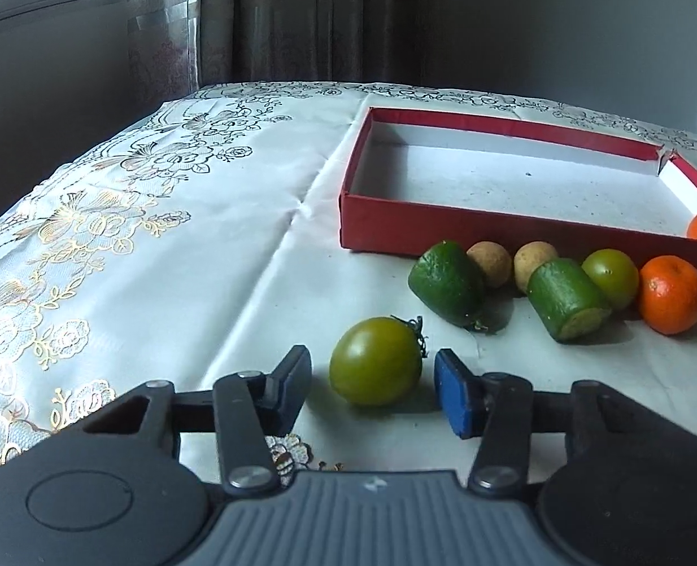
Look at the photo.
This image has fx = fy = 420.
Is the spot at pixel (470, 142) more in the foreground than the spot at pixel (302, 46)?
yes

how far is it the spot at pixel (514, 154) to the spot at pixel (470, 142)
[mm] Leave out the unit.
43

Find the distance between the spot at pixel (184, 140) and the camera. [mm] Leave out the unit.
395

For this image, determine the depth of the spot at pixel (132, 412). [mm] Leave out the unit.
87

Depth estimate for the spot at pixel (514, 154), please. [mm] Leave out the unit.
354

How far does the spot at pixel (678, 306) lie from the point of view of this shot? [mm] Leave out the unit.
162

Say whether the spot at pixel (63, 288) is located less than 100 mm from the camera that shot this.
no

